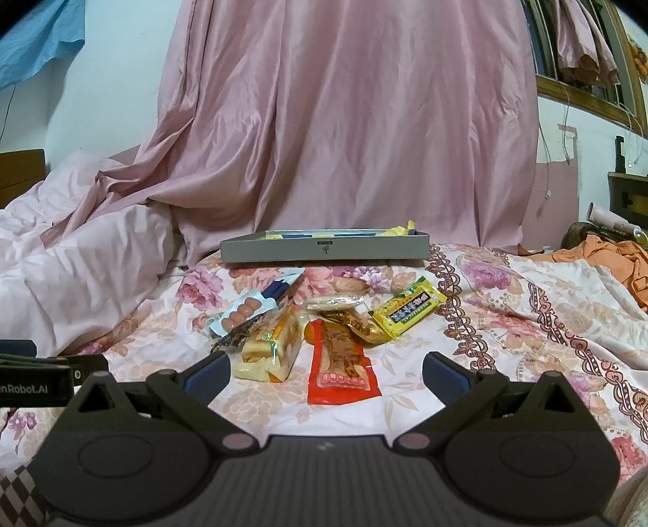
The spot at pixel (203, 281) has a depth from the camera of 513 mm.
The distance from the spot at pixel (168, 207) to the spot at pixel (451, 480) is 649 mm.
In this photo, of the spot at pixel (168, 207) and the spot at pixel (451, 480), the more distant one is the spot at pixel (168, 207).
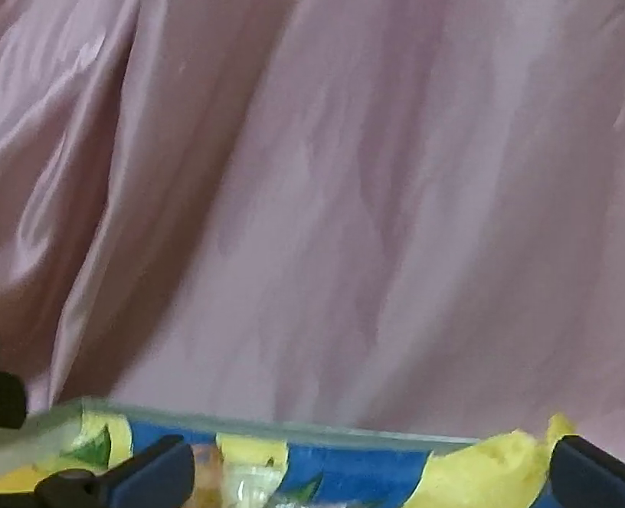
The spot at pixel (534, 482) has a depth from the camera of 298 mm.
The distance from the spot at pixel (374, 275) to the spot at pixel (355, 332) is 47 mm.
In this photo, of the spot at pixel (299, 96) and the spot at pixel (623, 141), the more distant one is the spot at pixel (299, 96).
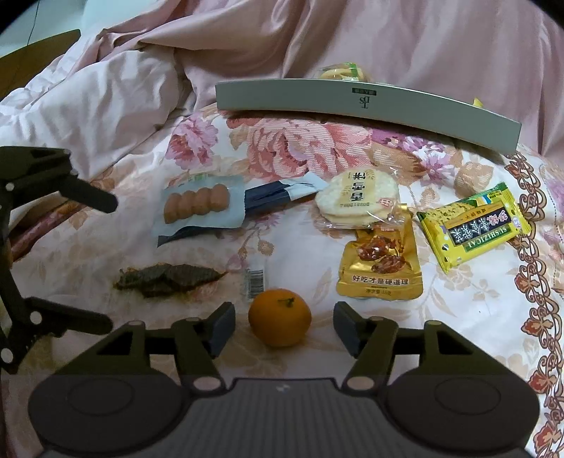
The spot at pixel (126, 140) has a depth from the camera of 322 mm.
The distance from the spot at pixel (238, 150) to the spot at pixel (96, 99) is 230 mm.
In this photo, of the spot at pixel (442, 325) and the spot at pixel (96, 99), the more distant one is the spot at pixel (96, 99).
